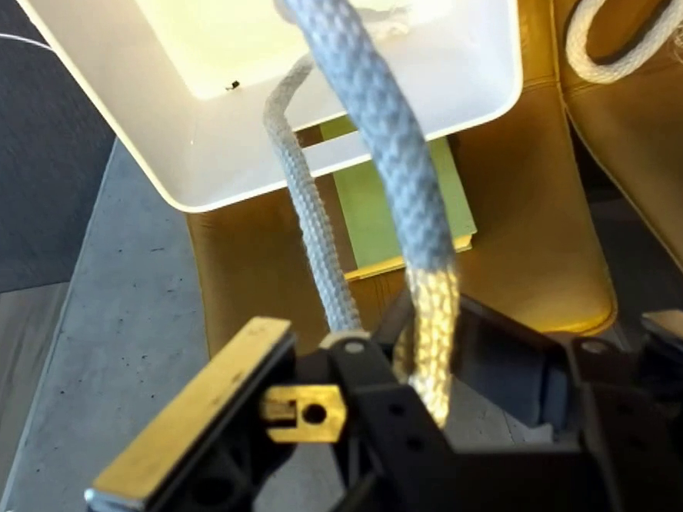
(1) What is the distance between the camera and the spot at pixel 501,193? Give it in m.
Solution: Approx. 0.539 m
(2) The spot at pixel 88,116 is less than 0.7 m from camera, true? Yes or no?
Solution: No
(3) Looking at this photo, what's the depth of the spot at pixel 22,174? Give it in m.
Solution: Approx. 1.398 m
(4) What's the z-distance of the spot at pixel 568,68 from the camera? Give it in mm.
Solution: Approx. 564 mm
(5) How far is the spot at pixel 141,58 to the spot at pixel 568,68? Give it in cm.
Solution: Approx. 40.6 cm
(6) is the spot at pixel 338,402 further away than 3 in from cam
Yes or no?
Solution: Yes
